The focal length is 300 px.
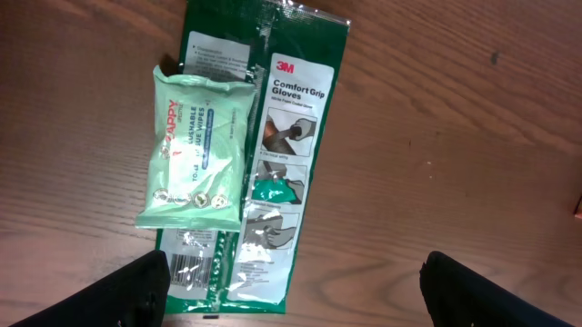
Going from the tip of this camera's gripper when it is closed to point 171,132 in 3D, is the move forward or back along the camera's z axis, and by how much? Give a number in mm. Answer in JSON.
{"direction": "forward", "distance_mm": 128}

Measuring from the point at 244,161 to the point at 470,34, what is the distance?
281 mm

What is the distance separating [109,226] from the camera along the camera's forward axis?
258 millimetres

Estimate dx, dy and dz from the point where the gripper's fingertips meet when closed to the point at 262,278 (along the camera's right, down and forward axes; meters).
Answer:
(-0.031, 0.080, 0.199)

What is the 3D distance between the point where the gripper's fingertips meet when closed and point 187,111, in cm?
16.6

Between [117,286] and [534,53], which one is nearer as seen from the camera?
[117,286]

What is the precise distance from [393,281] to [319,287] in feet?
0.325

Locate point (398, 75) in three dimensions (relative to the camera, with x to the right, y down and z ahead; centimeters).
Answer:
(10.8, -9.1, 30.5)

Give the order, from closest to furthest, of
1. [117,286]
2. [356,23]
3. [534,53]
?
[117,286], [356,23], [534,53]

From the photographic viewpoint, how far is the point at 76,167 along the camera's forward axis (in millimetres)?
241

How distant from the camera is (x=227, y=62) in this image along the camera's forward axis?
0.244 meters

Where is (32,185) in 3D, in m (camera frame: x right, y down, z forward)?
(-0.211, 0.017, 0.235)

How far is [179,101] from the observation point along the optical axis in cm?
22.0

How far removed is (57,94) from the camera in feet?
0.742

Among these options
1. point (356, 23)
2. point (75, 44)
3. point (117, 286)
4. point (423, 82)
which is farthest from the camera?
point (423, 82)

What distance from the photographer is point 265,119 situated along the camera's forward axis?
259mm

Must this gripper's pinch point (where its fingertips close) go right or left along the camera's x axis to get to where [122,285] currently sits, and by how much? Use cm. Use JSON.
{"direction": "left", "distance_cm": 4.2}

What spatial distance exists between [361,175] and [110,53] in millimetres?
255

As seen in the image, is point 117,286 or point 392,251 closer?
point 117,286

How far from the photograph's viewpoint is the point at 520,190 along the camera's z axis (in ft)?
1.297

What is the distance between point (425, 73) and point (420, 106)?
35 mm

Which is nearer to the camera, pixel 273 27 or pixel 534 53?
pixel 273 27

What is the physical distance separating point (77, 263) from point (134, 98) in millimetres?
155

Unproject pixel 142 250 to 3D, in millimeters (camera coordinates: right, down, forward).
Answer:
(-140, 79, 270)

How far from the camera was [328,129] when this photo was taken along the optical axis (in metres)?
0.296

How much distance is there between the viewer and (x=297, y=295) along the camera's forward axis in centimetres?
33.2

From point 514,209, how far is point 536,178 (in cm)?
5.2
